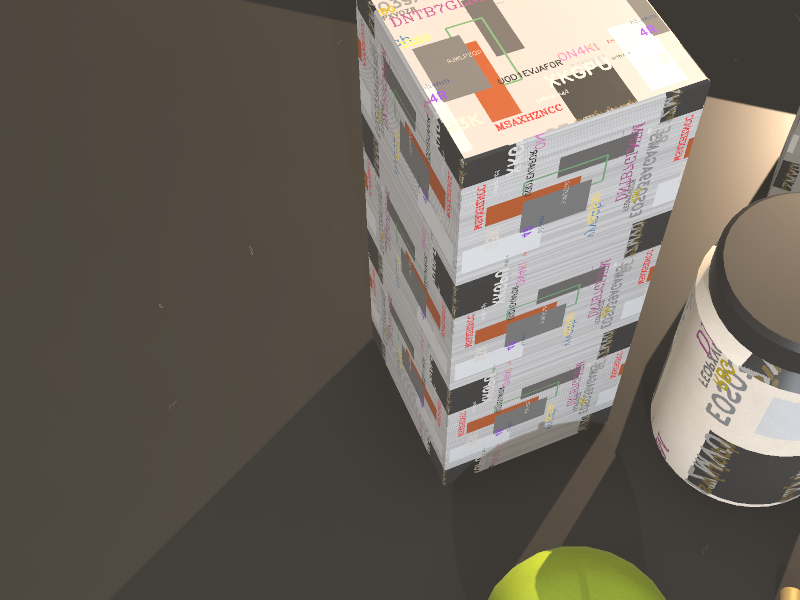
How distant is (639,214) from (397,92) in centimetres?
8.1

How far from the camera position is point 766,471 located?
412 millimetres

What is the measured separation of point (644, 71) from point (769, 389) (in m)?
0.122

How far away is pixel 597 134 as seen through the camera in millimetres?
302

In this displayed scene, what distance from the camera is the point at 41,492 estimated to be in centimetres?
45.0

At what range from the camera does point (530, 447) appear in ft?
1.488

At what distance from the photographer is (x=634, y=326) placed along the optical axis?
40.4 centimetres

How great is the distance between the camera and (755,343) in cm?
36.2

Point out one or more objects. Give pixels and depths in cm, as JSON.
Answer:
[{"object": "box", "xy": [516, 207], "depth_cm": 31.4}]

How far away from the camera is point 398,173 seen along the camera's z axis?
1.160ft

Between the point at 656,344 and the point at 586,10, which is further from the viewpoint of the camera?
the point at 656,344

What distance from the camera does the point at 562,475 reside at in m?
0.452

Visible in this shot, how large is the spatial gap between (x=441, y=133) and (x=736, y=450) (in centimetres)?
18.0

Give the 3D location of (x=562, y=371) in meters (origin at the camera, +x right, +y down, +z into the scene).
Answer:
(0.057, 0.025, 0.410)

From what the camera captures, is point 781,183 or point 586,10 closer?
point 586,10

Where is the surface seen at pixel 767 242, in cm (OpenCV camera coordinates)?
(11.9, -1.9, 37.4)

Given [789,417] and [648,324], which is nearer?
[789,417]

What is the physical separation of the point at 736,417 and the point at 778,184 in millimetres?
154
